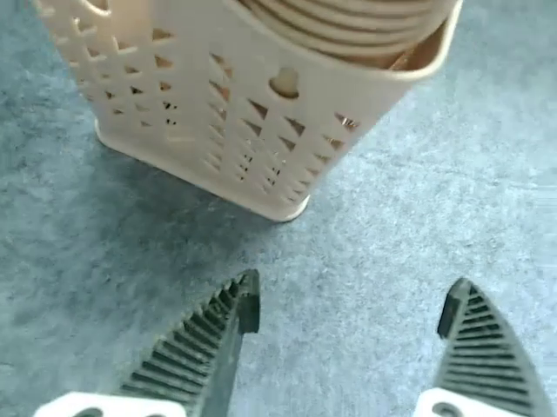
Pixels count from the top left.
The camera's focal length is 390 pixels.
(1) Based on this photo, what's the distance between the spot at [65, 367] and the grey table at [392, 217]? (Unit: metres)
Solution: ~0.218 metres
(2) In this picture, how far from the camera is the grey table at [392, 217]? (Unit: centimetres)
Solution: ~27.8 centimetres
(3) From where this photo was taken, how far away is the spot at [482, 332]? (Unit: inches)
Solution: ~3.8 inches
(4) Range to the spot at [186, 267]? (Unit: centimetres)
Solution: ~23.9 centimetres
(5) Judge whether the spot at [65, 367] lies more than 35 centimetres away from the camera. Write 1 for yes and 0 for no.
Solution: 0
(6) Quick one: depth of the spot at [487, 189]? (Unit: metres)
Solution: ~0.300 metres
